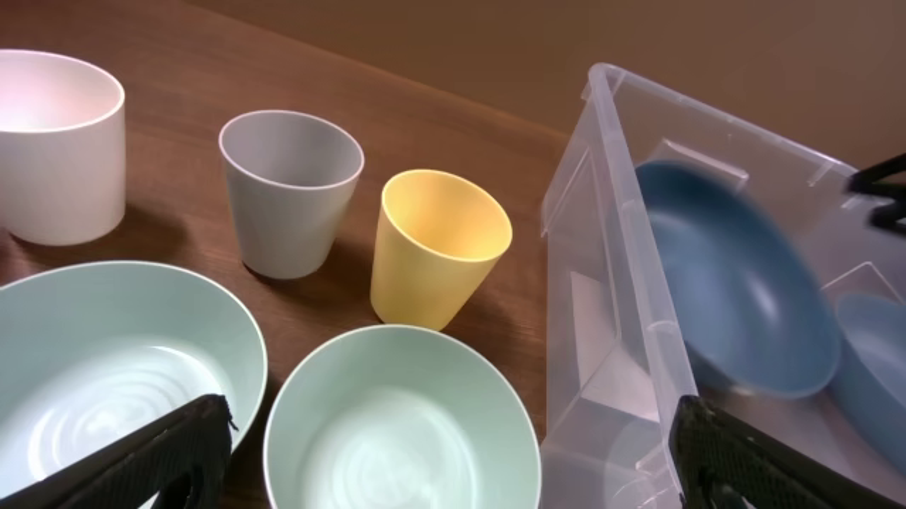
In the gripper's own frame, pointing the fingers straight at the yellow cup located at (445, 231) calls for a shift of 1 cm to the left and 5 cm down.
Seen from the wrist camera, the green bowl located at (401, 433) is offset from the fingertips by 3 cm to the left.
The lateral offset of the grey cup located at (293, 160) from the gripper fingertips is 10 cm to the left.
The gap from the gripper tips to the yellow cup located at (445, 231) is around 21 cm.
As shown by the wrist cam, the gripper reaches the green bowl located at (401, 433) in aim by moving down.
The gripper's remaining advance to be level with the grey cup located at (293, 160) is 22 cm.
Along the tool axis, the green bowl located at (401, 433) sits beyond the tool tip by 11 cm.
